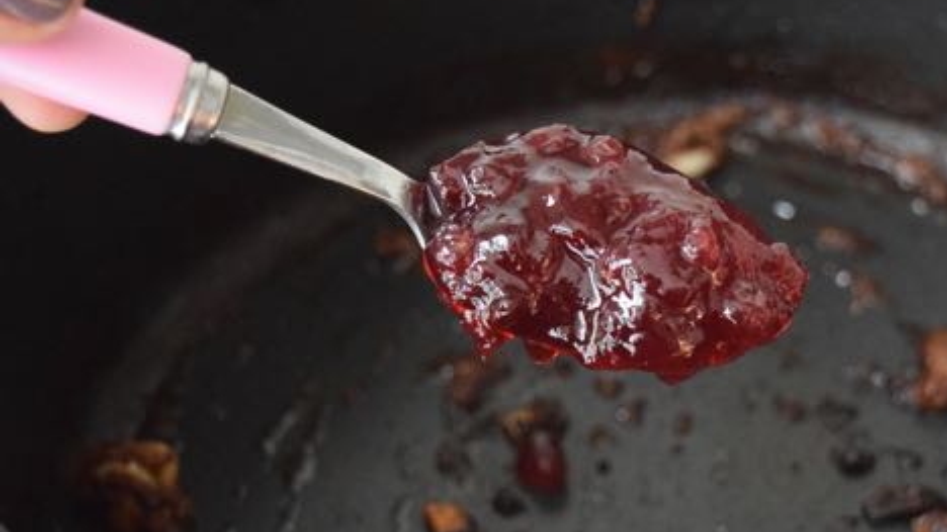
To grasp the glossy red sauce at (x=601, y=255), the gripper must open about 0.033 meters.
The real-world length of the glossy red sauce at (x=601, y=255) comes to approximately 0.058 meters.
